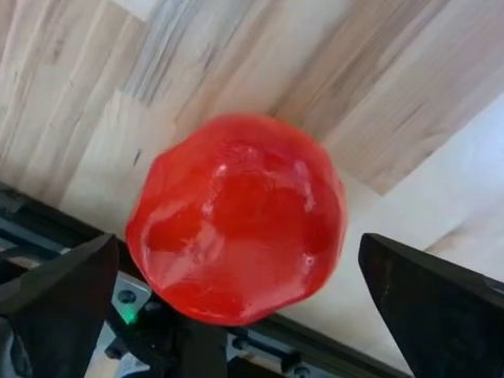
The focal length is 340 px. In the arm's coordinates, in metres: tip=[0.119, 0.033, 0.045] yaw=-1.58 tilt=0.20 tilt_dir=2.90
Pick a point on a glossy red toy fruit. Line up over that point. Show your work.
Glossy red toy fruit: pixel (236, 222)
Where the gripper would land: (239, 251)
Error right in the picture ≈ -0.002 m
Error up in the picture ≈ 0.014 m
Picture right, in the arm's axes = (cos(yaw), sin(yaw)) = (cos(-1.58), sin(-1.58)) = (-0.009, -1.000)
Picture up, in the arm's axes = (-sin(yaw), cos(yaw)) = (1.000, -0.009)
Move = error right × picture right + error up × picture up = -0.002 × (-0.009, -1.000) + 0.014 × (1.000, -0.009) = (0.014, 0.002) m
New position = tip + move = (0.119, 0.033) + (0.014, 0.002) = (0.133, 0.035) m
Length of the move = √(0.014² + 0.002²) = 0.014 m
Lined up before moving (within 0.02 m)? 0.014 < 0.02, so yes
